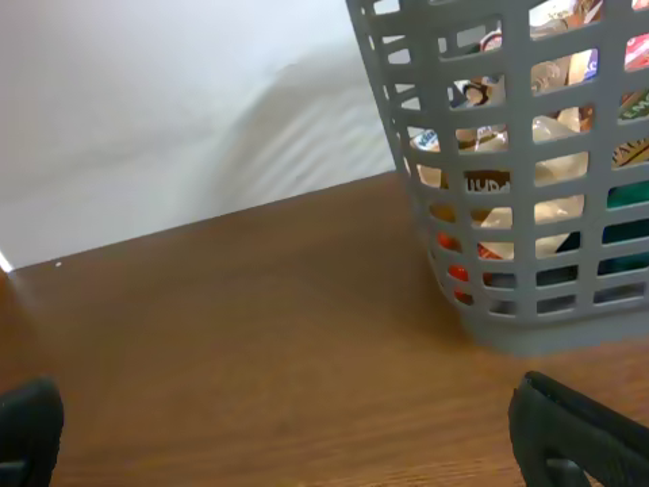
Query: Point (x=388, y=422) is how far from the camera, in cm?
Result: about 28.3 cm
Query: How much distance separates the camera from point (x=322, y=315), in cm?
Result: about 39.1 cm
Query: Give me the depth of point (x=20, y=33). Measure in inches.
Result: about 20.6 in
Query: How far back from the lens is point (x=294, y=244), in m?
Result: about 0.514 m
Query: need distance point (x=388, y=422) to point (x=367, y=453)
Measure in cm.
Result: about 2.5 cm
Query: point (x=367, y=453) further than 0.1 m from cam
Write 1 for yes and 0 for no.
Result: 1
